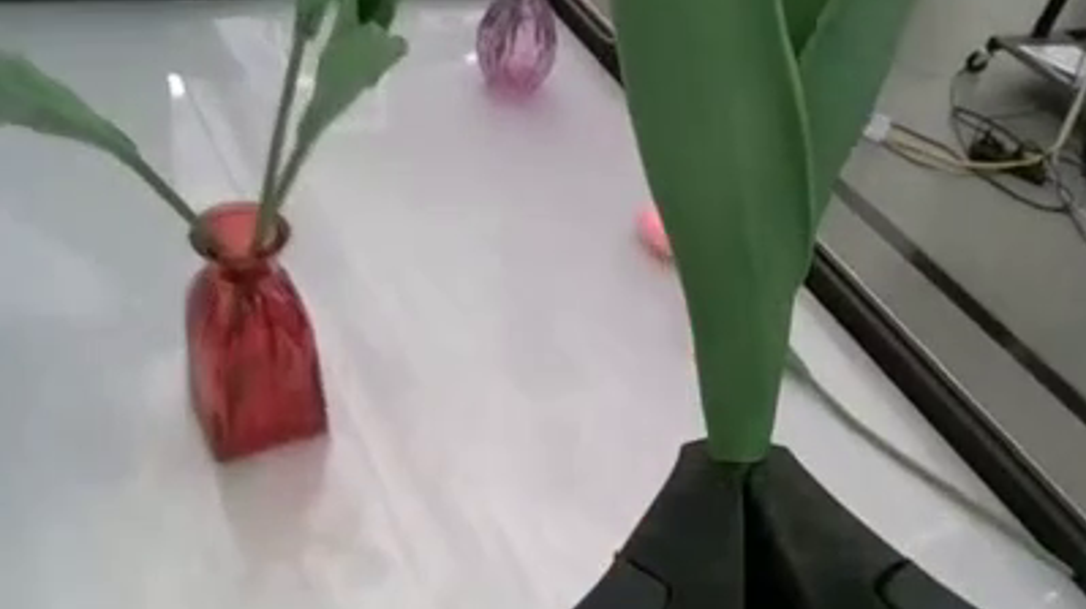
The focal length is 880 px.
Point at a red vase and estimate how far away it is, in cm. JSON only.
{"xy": [251, 341], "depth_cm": 37.7}
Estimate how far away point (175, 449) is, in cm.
39.9
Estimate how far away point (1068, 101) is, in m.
3.13
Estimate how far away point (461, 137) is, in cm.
62.8
